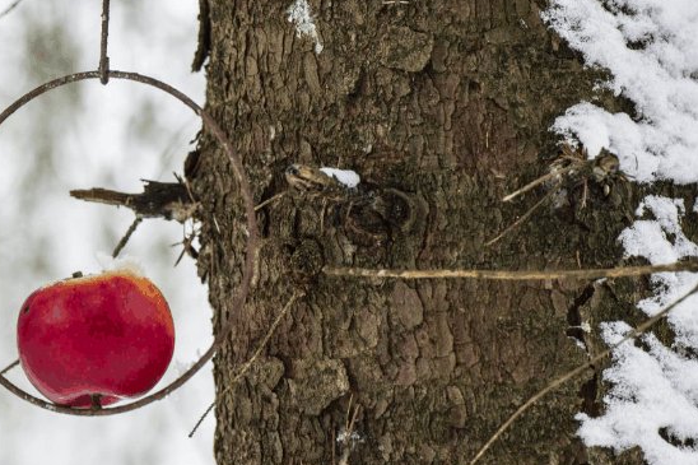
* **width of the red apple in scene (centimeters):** 7
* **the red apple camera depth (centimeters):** 63
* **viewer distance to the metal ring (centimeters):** 63
